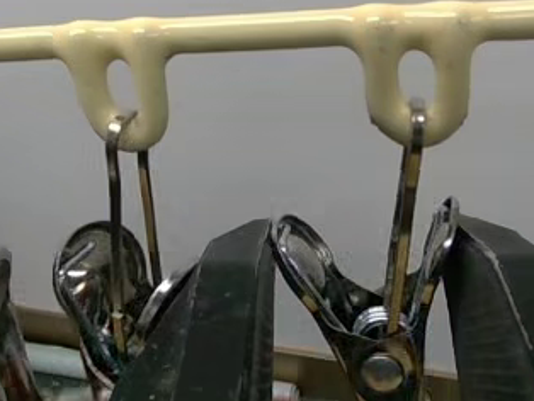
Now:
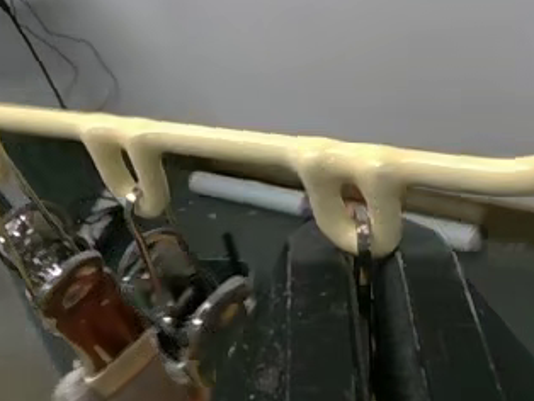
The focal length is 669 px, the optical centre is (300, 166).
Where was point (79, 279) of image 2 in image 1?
moved
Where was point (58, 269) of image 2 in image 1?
moved
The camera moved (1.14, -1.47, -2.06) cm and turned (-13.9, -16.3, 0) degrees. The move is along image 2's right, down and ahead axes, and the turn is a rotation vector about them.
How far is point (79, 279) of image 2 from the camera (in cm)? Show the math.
Same point in image 1: it moved, so can't triangulate
Depth by eye ≈ 11.9 cm
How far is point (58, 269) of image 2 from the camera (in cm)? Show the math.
Same point in image 1: it moved, so can't triangulate
Depth by eye ≈ 12.0 cm
